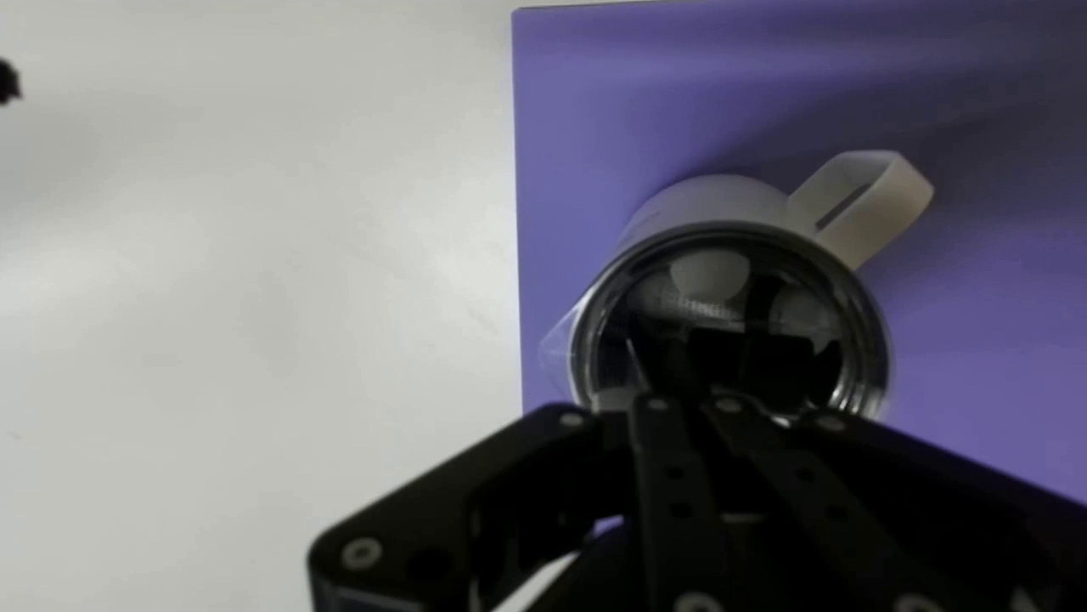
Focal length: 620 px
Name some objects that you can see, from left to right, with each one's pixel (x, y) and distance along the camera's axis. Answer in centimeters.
- white mug: [858, 202]; 16.9 cm
- purple mat: [983, 300]; 24.7 cm

